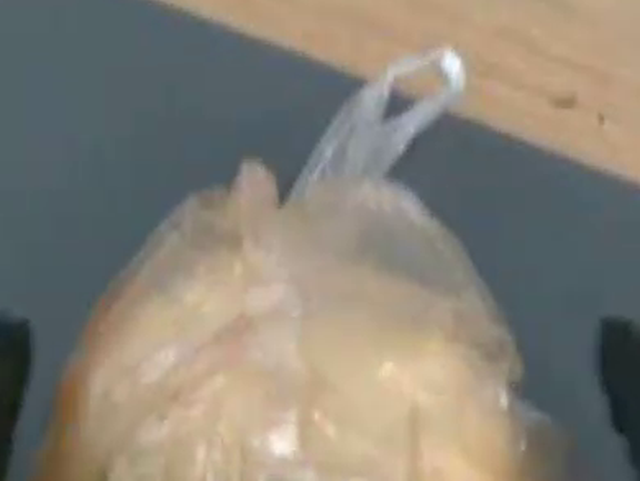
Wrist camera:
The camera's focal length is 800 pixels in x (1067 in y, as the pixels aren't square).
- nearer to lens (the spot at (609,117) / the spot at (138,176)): spot at (138,176)
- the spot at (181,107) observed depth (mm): 212
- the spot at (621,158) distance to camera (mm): 227
